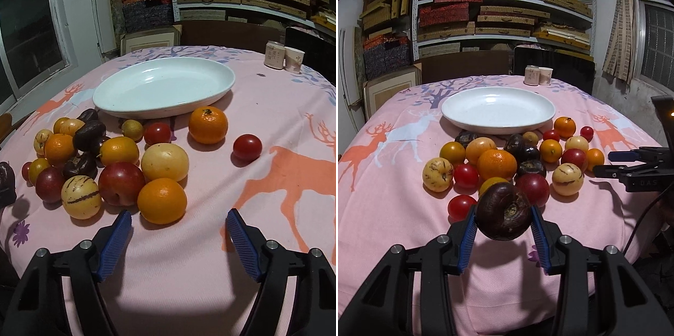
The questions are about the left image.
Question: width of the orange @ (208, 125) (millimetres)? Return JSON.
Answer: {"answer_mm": 43}

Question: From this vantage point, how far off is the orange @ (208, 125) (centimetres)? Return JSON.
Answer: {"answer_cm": 16.6}

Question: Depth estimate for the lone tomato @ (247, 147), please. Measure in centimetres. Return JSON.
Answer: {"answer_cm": 15.3}

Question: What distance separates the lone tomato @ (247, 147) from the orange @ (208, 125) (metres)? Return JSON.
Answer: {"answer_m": 0.046}

